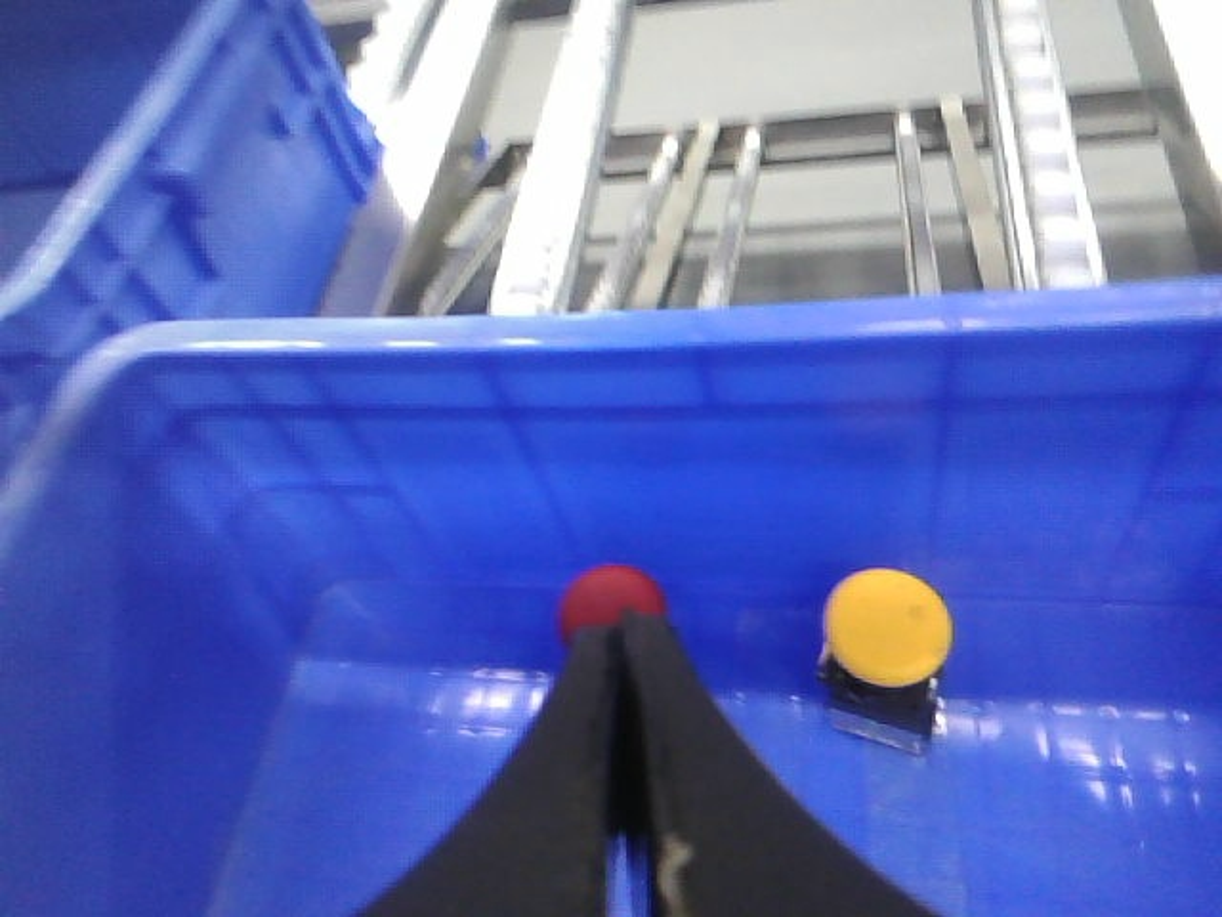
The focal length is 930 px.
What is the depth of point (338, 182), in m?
0.565
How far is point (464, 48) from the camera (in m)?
0.680
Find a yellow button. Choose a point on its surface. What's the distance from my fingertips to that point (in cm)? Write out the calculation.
Where the fingertips would meet: pixel (624, 692), depth ≈ 11.7 cm
Yellow button: pixel (888, 629), depth ≈ 28.2 cm
Ahead = object depth - fingertip depth = 28.2 - 11.7 = 16.5 cm
Right of the fingertips ≈ 8.0 cm
Down from the fingertips ≈ 2.6 cm
Straight-line distance = √(ahead² + right² + down²) = √(16.5² + 8.0² + 2.6²) = 18.5 cm
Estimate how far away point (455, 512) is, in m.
0.358
